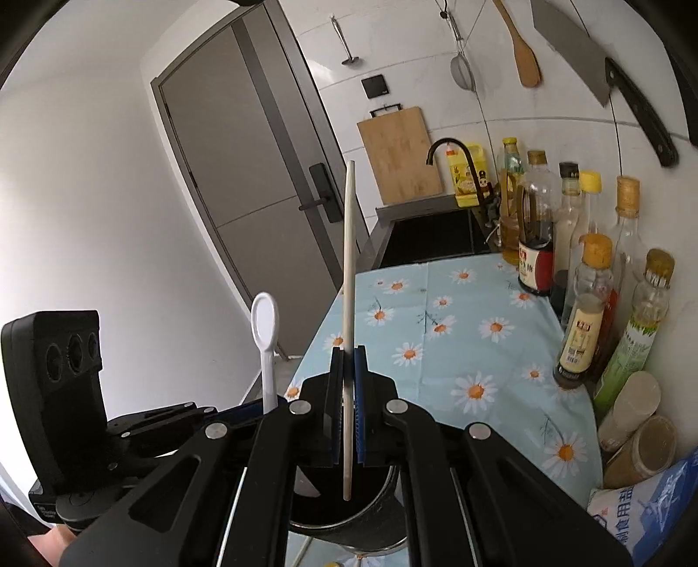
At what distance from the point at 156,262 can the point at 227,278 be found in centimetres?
50.8

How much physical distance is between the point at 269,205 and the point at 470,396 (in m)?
1.233

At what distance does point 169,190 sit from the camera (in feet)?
4.019

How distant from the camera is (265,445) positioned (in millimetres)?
61

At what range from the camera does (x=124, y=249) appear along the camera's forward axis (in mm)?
973

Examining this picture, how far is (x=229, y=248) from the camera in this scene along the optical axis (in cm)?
148.3

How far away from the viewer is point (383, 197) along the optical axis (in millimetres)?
1049

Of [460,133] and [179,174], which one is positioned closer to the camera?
[460,133]

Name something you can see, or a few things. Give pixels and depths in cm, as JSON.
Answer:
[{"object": "chopstick", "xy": [349, 261], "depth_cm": 12.2}, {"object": "worktop", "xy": [457, 314], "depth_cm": 45.6}]

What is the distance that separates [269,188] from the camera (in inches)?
47.64

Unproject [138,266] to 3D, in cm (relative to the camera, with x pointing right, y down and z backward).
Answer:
(-104.7, -11.6, -104.9)

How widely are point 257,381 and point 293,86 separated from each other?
5.841ft

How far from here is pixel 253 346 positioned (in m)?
1.776

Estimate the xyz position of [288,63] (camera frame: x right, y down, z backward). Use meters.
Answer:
(-0.245, -0.967, -0.820)

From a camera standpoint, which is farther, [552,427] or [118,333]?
[118,333]

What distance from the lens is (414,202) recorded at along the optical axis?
3.326ft

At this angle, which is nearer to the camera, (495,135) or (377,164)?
(495,135)

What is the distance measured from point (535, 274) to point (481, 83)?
0.683 meters
